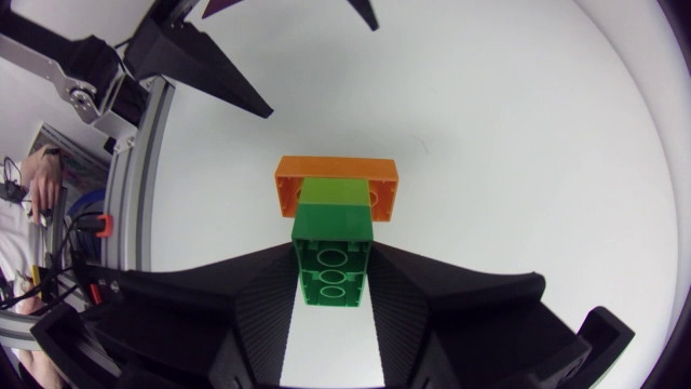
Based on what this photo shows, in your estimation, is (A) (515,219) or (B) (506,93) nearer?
(A) (515,219)

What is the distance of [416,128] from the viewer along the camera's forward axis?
212mm

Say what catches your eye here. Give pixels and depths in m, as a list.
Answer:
- light green brick [334, 191]: 0.117 m
- orange brick [288, 185]: 0.140 m
- dark green brick [332, 269]: 0.101 m

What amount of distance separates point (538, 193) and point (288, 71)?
0.965ft

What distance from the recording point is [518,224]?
0.551 feet

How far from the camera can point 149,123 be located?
25.3cm

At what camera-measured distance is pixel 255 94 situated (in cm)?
12.0

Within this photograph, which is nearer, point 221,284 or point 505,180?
point 221,284

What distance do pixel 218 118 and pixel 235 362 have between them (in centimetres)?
28.0

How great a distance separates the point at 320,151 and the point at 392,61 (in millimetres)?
131

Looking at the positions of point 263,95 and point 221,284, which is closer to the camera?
point 221,284

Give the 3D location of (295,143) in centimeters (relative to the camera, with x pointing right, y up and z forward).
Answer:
(-3.9, 3.7, 23.0)

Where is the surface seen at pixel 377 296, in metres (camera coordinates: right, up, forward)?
(0.016, -0.045, 0.088)

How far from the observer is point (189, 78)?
99 mm

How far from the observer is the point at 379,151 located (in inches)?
8.35

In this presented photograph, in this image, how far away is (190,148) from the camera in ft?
0.85

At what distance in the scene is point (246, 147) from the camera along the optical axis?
0.24 metres

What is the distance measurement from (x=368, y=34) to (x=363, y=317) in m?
0.30
